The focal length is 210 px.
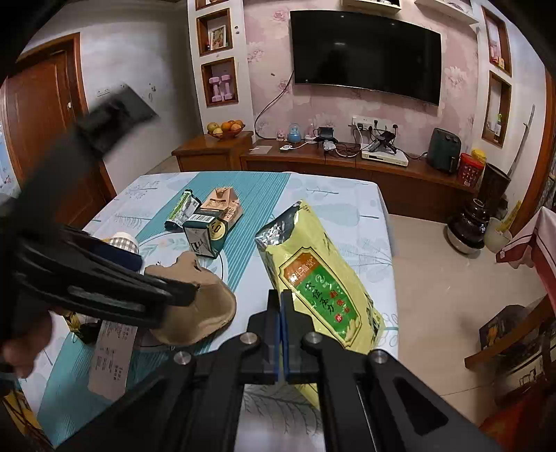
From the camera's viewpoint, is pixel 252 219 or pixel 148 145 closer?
pixel 252 219

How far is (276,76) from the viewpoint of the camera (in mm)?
1236

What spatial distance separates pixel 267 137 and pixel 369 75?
37.86 inches

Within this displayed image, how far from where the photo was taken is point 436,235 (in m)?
1.206

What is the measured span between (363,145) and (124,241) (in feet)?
5.018

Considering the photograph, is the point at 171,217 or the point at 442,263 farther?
the point at 442,263

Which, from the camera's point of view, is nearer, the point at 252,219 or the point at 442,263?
the point at 252,219

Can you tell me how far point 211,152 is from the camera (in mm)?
1248

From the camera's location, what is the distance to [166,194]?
0.425 m

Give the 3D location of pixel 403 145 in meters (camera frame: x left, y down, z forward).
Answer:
(-0.986, -0.741, 1.355)

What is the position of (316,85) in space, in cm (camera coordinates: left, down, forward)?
(-27.1, -111.4, 122.7)

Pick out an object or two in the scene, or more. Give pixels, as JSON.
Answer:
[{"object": "yellow-green bag", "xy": [319, 278]}]

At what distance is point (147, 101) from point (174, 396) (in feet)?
9.444

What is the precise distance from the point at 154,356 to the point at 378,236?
0.329 meters

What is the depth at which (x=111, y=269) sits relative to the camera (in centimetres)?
6.7

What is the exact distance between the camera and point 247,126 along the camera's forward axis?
1483 mm

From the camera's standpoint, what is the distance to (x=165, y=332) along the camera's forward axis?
162mm

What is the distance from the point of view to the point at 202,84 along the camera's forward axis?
1.255 m
